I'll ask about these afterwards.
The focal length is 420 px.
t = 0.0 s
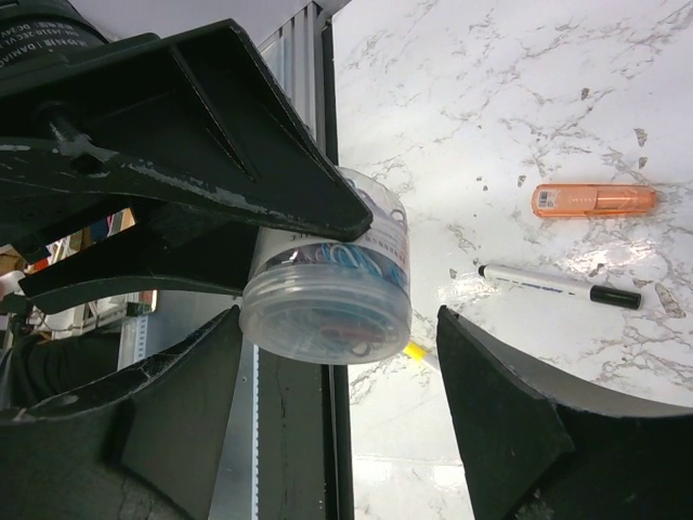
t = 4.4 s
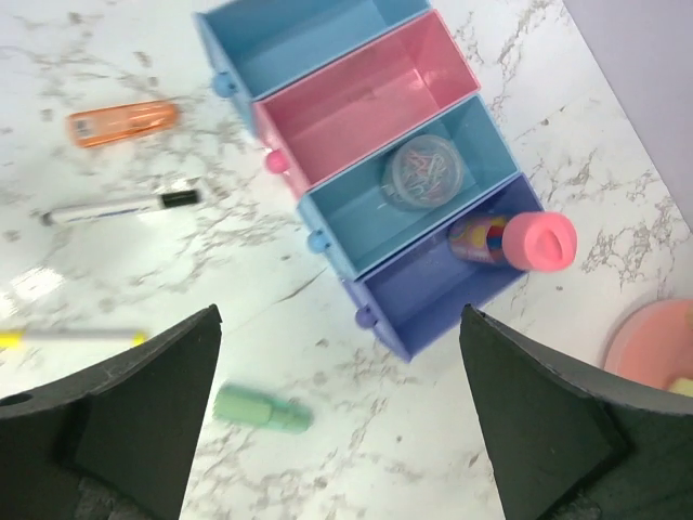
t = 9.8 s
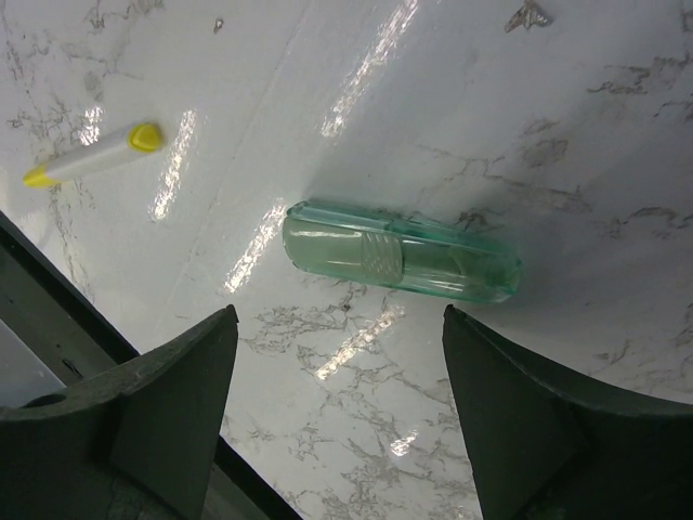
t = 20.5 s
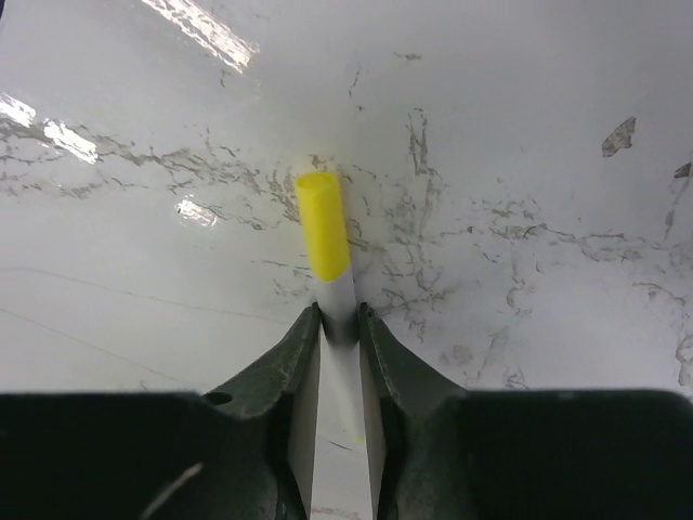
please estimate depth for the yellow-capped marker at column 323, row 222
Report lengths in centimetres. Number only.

12.0

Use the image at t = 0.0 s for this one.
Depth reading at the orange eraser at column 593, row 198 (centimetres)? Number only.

32.3

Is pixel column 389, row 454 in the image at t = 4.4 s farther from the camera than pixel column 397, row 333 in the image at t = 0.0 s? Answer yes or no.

Yes

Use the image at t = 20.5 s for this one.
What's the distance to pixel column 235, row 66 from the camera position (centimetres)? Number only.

10.2

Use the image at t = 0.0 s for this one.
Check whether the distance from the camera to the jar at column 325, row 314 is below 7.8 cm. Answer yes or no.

No

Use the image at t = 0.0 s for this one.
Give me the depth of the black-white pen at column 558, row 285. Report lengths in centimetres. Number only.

33.0

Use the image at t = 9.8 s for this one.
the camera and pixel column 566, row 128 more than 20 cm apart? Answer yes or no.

No

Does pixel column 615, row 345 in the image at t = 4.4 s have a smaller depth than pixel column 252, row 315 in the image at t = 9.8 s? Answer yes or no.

No

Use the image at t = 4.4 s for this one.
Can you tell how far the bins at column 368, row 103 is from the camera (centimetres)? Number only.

39.4

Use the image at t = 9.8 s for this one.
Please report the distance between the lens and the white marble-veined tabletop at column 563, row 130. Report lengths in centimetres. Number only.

11.2

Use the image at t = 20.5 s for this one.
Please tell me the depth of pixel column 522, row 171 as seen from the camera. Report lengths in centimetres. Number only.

11.9

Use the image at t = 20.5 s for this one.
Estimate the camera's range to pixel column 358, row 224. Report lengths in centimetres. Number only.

12.9

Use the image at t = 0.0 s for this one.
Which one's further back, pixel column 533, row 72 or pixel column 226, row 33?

pixel column 533, row 72

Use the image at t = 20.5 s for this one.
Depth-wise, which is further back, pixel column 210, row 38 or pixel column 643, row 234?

pixel column 643, row 234

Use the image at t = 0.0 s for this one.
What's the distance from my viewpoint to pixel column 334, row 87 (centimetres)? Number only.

57.8

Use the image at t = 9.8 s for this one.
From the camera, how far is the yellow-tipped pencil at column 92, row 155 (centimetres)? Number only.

20.5

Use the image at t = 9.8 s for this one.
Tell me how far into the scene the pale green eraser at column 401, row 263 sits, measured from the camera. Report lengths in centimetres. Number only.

14.1

